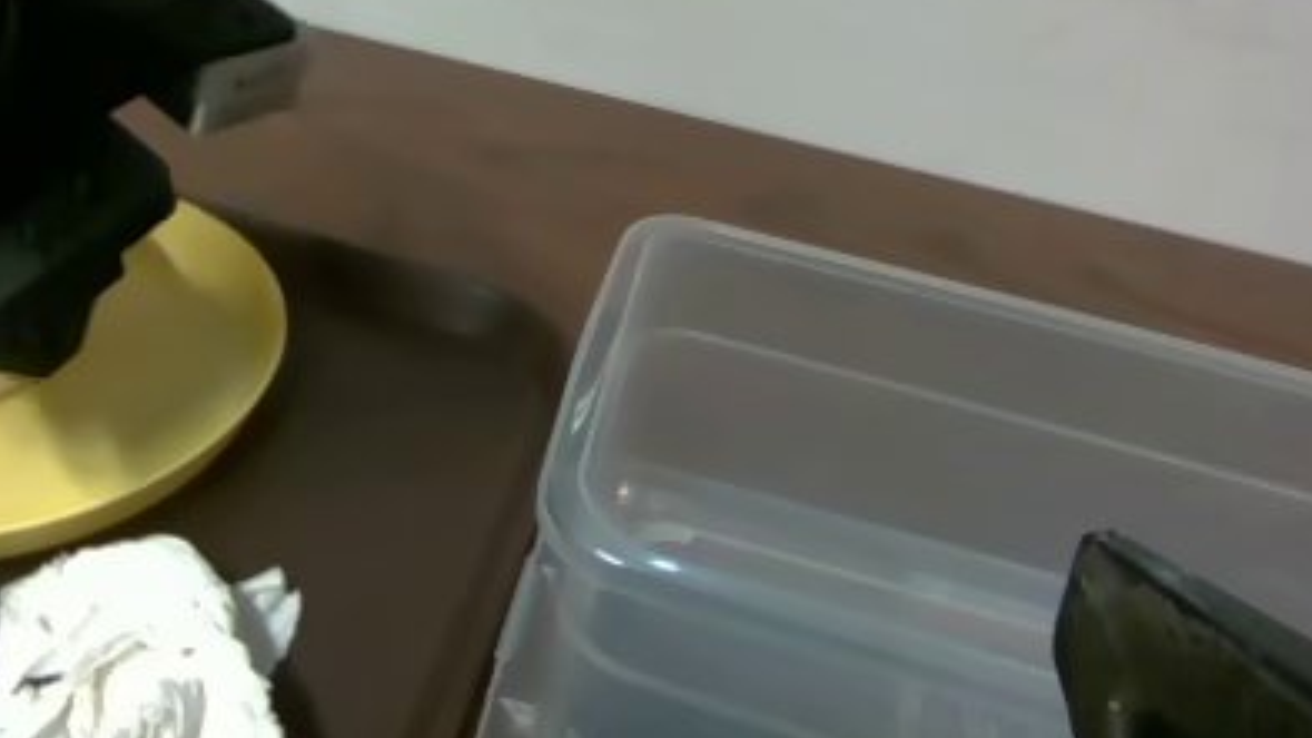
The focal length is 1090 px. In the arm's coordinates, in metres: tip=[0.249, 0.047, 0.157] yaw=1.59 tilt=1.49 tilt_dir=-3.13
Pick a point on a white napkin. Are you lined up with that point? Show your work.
White napkin: pixel (125, 716)
Spot straight below the gripper: below the picture
Error right in the picture ≈ -0.068 m
Error up in the picture ≈ 0.082 m
Picture right, in the arm's axes = (cos(yaw), sin(yaw)) = (cos(1.59), sin(1.59)) = (-0.019, 1.000)
Picture up, in the arm's axes = (-sin(yaw), cos(yaw)) = (-1.000, -0.019)
Move = error right · picture right + error up · picture up = -0.068 · (-0.019, 1.000) + 0.082 · (-1.000, -0.019) = (-0.081, -0.070) m
Target = tip + move = (0.249, 0.047) + (-0.081, -0.070) = (0.168, -0.023) m
Length of the move = √((-0.081)² + (-0.070)²) = 0.107 m
Lined up (within 0.02 m)? 0.107 ≥ 0.02, so no
